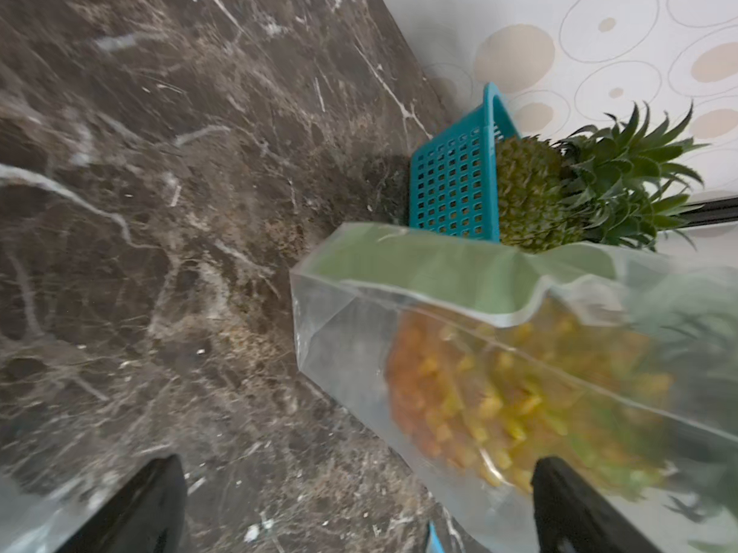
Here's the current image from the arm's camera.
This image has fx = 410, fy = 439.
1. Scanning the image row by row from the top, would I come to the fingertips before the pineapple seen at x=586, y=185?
No.
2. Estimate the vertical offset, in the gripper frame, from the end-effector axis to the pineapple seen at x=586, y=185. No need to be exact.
You'd move 3 centimetres down.
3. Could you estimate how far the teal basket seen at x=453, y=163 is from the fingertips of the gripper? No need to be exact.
Distance is 36 centimetres.
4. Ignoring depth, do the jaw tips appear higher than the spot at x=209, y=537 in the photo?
Yes.
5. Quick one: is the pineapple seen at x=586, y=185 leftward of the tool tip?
no
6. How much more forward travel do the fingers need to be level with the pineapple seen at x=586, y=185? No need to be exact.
The pineapple seen at x=586, y=185 is 29 centimetres ahead.
